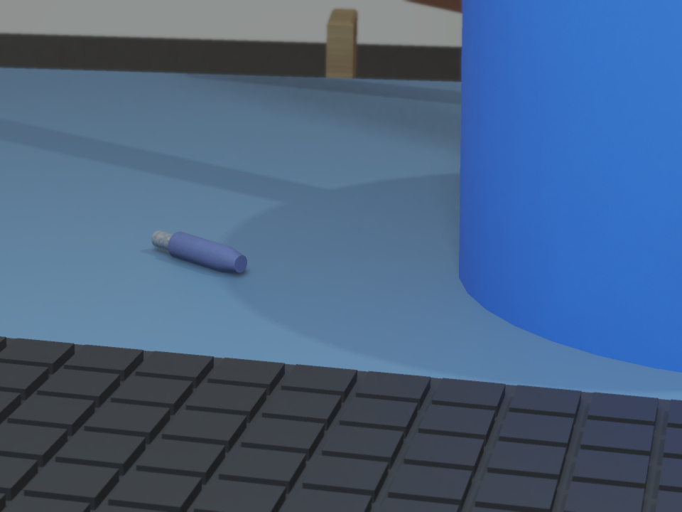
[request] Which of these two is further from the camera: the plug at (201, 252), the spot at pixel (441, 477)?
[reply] The plug at (201, 252).
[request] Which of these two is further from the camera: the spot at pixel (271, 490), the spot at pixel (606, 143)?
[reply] The spot at pixel (606, 143).
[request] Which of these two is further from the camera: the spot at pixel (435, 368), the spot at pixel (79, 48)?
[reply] The spot at pixel (79, 48).
